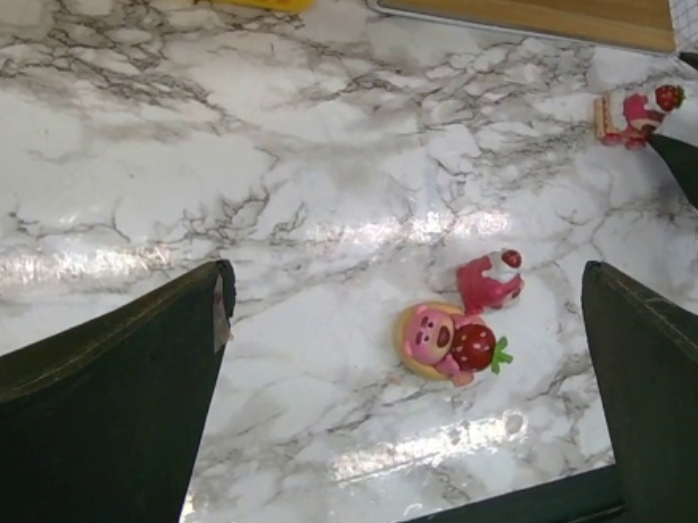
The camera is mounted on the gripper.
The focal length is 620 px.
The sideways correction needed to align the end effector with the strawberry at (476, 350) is 3.5 cm right.
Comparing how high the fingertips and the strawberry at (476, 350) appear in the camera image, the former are higher.
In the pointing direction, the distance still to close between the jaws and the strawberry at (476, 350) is 10.0 cm.
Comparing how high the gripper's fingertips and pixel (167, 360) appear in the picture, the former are higher.
